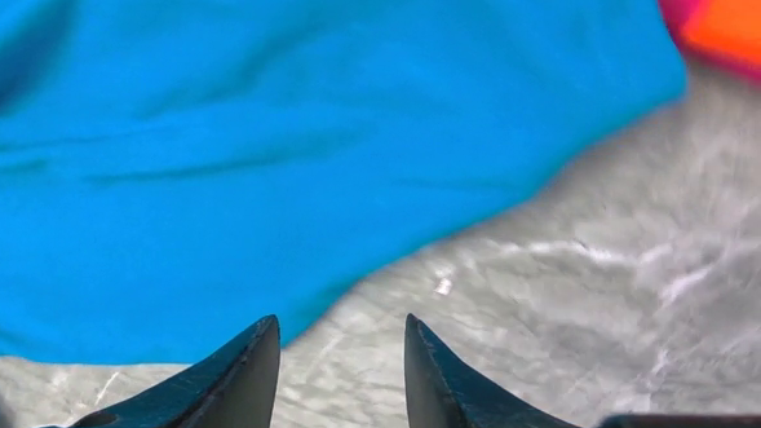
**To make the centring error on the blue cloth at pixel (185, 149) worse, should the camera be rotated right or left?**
right

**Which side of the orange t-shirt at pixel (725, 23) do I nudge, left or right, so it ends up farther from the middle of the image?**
left

